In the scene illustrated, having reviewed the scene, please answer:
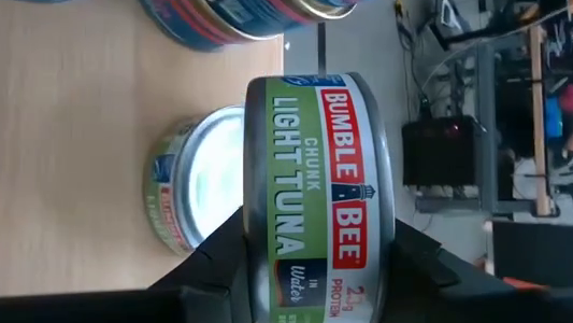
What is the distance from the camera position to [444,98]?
2.787 m

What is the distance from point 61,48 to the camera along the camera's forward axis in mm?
149

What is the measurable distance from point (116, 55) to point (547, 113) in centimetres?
286.9

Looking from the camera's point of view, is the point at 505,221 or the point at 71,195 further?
the point at 505,221

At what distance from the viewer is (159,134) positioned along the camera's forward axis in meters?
0.184

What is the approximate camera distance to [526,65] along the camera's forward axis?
2.440 m

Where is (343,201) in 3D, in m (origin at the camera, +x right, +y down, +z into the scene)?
(0.013, 0.009, 0.080)

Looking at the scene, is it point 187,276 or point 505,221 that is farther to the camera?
point 505,221

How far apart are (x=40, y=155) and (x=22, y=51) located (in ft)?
0.140

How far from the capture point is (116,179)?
0.167 meters

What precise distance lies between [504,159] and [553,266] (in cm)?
175.7

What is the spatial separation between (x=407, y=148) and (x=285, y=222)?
8.483ft

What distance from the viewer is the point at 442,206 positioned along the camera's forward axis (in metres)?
2.602

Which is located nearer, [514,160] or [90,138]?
[90,138]

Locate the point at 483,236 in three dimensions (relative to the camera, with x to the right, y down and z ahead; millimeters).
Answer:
(2239, 852, 3981)

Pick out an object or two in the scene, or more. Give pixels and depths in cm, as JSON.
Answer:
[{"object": "labelled wall", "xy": [334, 289], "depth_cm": 8.0}, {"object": "silver-lidded tin", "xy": [195, 199], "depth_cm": 16.2}, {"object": "green-labelled tuna tin", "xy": [315, 182], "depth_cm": 8.0}]

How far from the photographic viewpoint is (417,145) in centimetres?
247.0

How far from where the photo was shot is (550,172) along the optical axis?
2.310 meters
